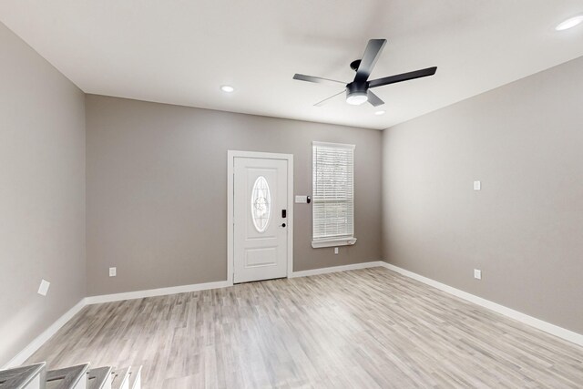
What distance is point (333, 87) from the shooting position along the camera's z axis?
3119 mm

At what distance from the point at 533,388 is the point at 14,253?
424 cm

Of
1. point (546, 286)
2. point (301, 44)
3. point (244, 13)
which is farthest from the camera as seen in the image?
point (546, 286)

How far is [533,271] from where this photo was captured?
281 cm

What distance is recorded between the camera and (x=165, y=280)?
3680 millimetres

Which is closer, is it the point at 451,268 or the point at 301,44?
the point at 301,44

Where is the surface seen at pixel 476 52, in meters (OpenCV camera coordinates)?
(1.75, -1.34, 2.37)

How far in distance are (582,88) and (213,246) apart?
468cm

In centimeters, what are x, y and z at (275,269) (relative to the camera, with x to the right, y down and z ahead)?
(-27, 128, 432)

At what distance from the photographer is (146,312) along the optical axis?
10.3 feet

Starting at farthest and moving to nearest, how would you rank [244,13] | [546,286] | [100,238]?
1. [100,238]
2. [546,286]
3. [244,13]

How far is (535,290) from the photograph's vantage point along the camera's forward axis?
9.14 feet

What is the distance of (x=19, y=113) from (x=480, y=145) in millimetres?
4984

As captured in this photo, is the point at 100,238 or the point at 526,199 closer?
the point at 526,199

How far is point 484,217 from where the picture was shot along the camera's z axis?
3.29m

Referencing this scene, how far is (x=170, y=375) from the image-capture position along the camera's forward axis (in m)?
2.01

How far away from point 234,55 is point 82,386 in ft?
8.55

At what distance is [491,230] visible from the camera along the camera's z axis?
3.21 metres

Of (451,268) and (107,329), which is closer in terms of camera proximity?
(107,329)

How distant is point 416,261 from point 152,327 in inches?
157

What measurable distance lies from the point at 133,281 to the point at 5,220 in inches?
71.4

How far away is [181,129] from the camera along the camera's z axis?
3781 mm

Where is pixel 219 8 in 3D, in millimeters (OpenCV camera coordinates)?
(-520, -1351, 1830)
